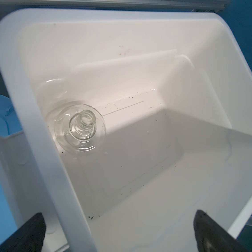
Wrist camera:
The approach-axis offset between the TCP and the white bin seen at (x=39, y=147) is 1.5 centimetres.
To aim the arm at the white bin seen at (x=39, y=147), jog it 4.5 centimetres to the left and 4.0 centimetres up.
